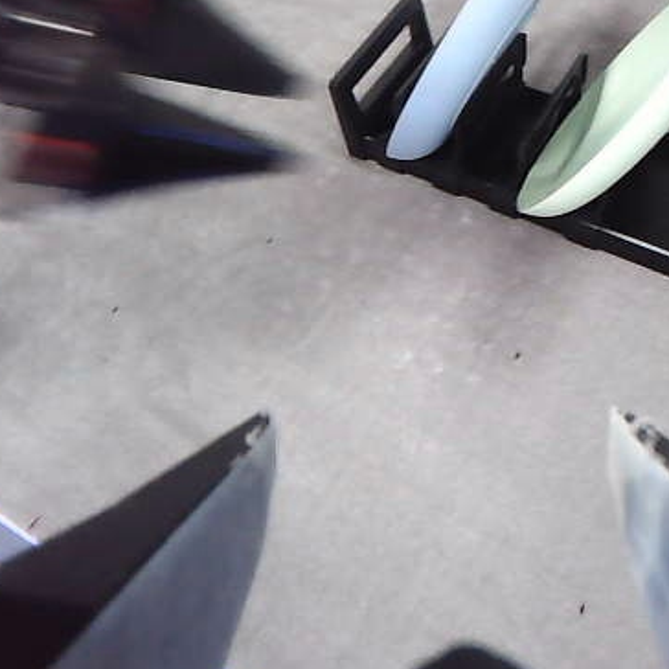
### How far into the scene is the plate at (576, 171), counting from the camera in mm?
518

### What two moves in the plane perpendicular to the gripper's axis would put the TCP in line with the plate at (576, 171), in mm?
right 75 and down 55

